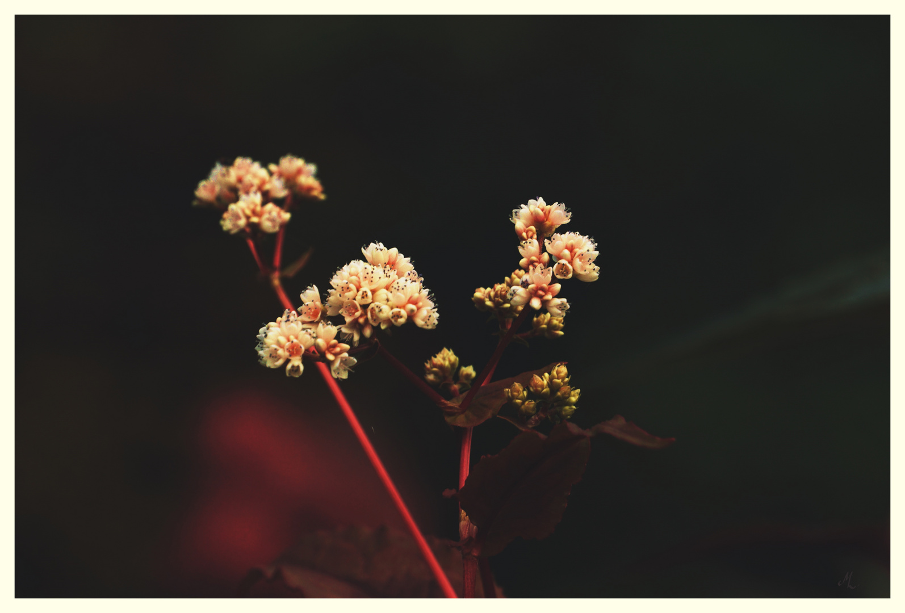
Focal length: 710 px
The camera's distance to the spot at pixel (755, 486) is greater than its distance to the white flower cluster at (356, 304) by 3.5 inches.
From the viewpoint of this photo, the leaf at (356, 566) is 4.7 inches away.
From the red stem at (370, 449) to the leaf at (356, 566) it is 1.1 inches.
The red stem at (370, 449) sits 4.2 inches from the camera.
